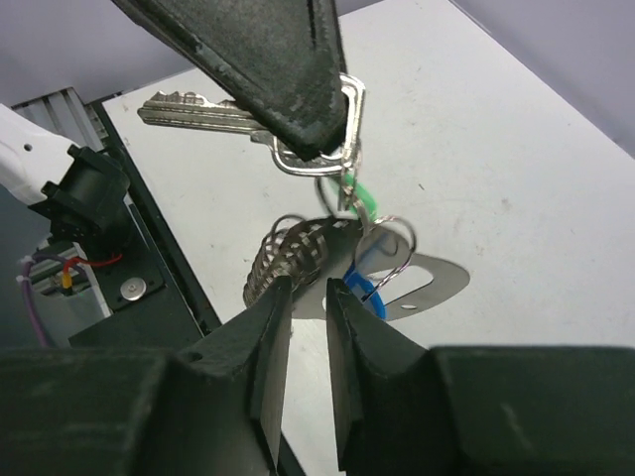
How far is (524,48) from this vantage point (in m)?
0.732

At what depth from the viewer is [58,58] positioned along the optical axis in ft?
1.878

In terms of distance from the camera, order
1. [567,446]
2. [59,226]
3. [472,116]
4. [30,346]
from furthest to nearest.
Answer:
1. [472,116]
2. [30,346]
3. [59,226]
4. [567,446]

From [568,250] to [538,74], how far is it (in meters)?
0.369

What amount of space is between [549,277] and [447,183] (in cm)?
19.0

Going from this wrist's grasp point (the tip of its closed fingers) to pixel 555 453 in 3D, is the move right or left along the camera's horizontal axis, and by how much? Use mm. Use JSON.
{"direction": "right", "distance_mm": 22}

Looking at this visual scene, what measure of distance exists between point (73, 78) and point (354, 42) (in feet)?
1.571

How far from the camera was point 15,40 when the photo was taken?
526 mm

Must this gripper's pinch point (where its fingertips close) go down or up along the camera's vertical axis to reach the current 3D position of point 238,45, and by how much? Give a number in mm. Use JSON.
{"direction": "up", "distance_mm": 59}

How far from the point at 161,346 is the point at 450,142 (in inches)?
20.32

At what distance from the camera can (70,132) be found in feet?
1.915

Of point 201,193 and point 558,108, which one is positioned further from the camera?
point 558,108

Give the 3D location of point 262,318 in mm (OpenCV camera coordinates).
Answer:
(-14, 22, 102)

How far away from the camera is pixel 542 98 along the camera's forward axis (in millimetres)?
684

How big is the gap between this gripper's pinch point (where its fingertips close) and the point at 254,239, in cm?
38.8

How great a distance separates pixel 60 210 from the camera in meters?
0.384

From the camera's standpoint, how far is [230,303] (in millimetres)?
487

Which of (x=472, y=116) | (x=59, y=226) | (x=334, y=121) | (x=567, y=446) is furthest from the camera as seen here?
(x=472, y=116)

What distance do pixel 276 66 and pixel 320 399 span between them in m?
0.425

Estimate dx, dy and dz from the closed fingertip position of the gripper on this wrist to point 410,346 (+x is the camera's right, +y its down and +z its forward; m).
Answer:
(0.023, 0.005, -0.066)

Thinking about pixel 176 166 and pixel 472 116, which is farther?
pixel 472 116

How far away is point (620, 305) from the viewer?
0.518 metres

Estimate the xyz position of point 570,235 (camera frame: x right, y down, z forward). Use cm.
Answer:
(36.9, -0.2, 56.2)

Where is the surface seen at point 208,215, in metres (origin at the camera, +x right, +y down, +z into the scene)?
(-0.148, -0.029, 0.541)

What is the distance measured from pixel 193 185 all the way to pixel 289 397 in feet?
1.038

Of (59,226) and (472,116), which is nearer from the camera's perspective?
(59,226)

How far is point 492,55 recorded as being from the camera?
2.389ft
